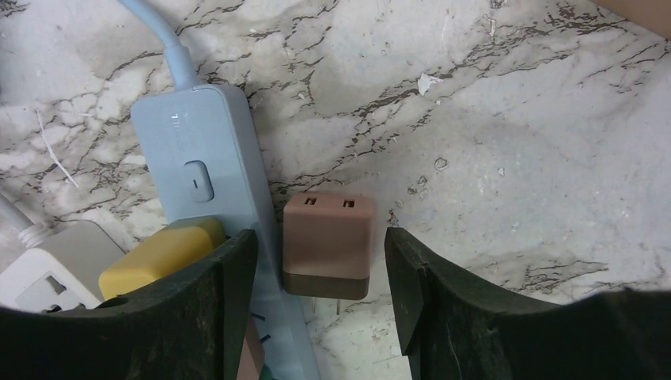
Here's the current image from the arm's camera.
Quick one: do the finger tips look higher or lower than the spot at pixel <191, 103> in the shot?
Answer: Lower.
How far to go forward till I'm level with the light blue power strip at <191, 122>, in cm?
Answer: 3.0
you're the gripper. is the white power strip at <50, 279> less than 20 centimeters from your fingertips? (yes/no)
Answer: Yes.
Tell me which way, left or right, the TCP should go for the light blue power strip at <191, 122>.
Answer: left
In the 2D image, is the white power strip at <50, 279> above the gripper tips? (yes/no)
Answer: No.
